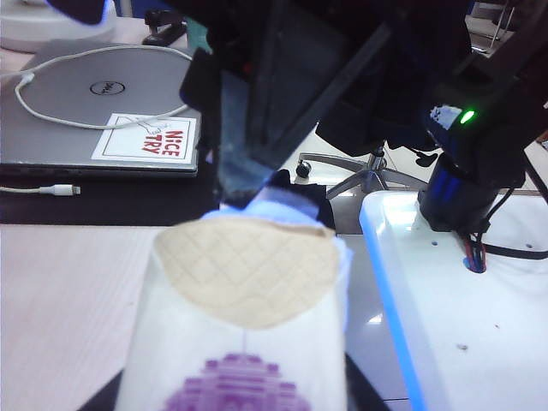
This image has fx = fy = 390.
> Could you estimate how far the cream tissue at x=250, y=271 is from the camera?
Approximately 87 mm.
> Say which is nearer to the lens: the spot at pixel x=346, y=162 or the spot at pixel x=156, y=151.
The spot at pixel x=156, y=151.
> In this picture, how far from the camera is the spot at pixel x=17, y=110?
Approximately 406 mm.
